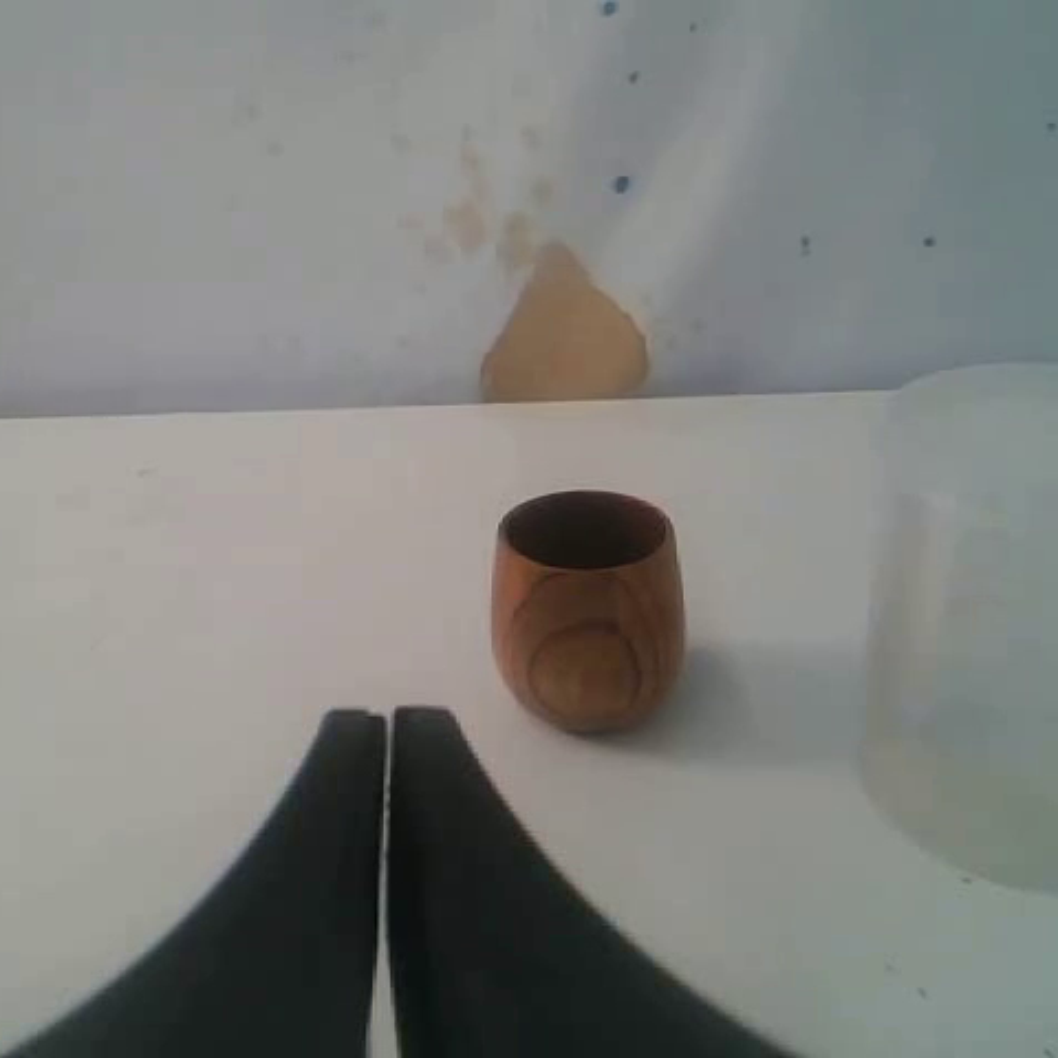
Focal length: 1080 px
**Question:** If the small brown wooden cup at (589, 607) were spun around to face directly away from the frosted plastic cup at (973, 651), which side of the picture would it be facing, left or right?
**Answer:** left

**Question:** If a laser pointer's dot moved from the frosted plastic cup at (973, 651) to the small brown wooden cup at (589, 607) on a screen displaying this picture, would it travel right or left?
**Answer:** left

